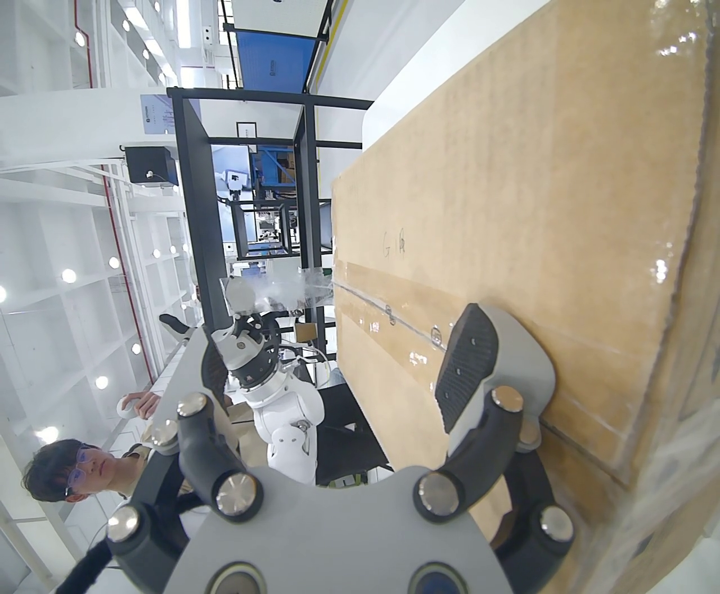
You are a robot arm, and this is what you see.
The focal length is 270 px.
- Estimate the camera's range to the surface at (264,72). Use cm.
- 299.8 cm
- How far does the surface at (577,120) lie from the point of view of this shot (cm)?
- 6.7 cm
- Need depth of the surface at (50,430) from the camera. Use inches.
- 112.9 in
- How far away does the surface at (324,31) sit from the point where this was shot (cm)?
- 259.4 cm
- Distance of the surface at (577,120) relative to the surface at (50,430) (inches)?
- 184.7 in
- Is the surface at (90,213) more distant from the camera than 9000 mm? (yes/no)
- No
